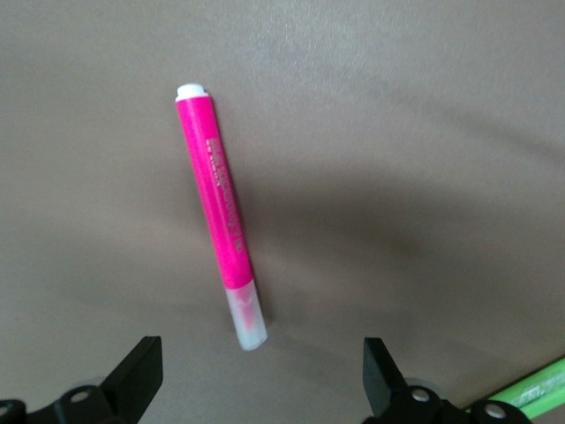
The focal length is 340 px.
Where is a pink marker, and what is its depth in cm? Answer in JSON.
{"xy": [222, 217], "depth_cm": 16.5}
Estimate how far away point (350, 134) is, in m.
0.160
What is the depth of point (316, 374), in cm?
19.8
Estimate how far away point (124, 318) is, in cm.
20.2
